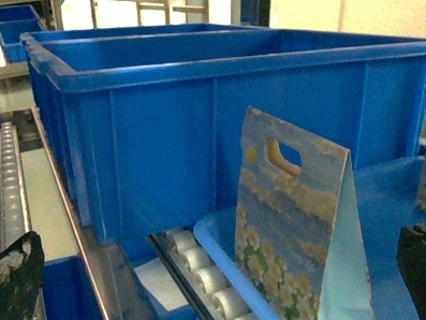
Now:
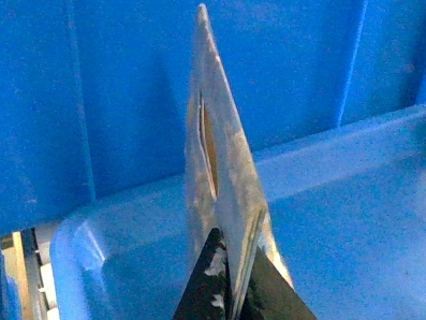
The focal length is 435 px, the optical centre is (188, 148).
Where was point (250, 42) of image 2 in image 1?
[298, 118]
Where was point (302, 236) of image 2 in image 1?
hidden
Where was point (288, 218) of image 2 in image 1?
hidden
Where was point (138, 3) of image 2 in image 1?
[243, 99]
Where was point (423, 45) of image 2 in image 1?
[403, 119]
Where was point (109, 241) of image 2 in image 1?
[222, 236]
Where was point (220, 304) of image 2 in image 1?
on the gripper
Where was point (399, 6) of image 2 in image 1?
[384, 96]
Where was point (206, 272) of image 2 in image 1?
on the gripper
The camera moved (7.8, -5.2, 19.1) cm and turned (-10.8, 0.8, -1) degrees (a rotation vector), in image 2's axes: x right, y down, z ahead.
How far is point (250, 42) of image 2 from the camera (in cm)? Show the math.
Match in image 1: (298, 118)
Lens distortion: small
With the camera's turn undone = (298, 118) rotated by (10.8, -0.8, 1) degrees = (296, 36)
Shift in x = 296 - 250 = 46 px
Pixels from centre = 296 - 188 = 108 px
Depth = (focal length * move right - pixels from centre * move ahead) / shift = (435 * 7.8 - 108 * 19.1) / 46 = (3393 - 2062.8) / 46 = 1330.2 / 46 = 28.9 cm
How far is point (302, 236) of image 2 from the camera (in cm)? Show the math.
Match in image 1: hidden, so can't triangulate
Depth ~ 28.9 cm
